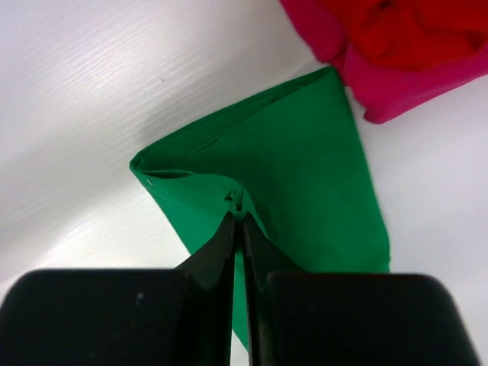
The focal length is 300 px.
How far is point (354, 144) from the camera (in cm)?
23.0
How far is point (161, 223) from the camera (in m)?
0.262
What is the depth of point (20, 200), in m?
0.257
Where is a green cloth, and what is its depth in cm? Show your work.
Position in the image: (278, 156)
Endpoints: (174, 227), (366, 166)
Size in pixels = √((366 - 174)² + (227 - 166)²) = 201 px
Real size ≈ 16.4 cm
Depth = focal length × real size / size in pixels = 300 × 16.4 / 201 = 24.5 cm
